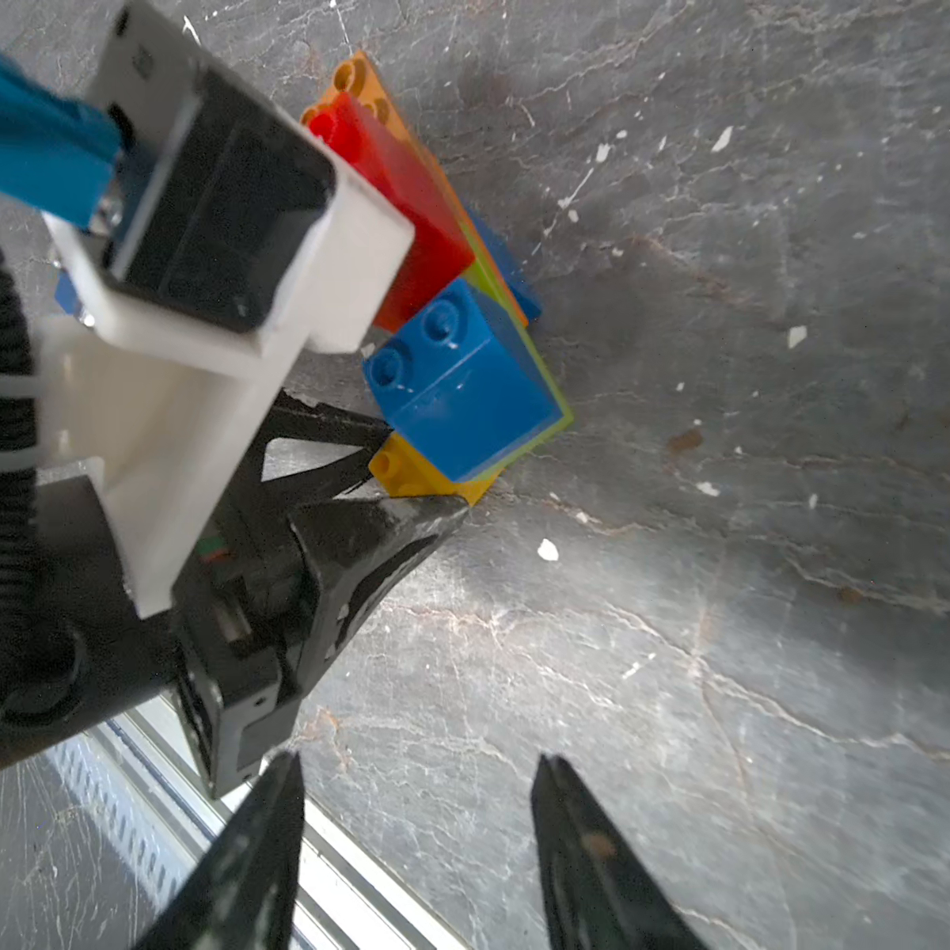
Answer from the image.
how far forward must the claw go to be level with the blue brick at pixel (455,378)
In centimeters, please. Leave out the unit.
5.6
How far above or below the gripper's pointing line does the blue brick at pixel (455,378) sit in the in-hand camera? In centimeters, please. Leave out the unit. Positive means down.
-5.2
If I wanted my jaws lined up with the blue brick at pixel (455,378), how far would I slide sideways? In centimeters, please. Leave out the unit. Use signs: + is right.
+0.6
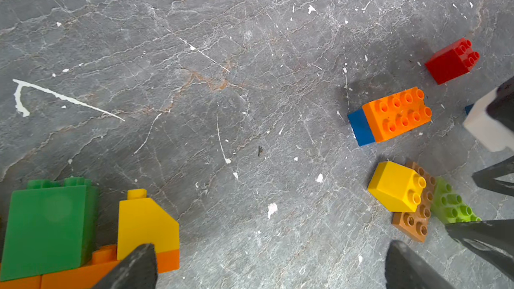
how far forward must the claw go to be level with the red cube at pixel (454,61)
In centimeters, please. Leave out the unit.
23.1
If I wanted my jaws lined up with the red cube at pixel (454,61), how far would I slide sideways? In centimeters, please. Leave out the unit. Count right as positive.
+21.3
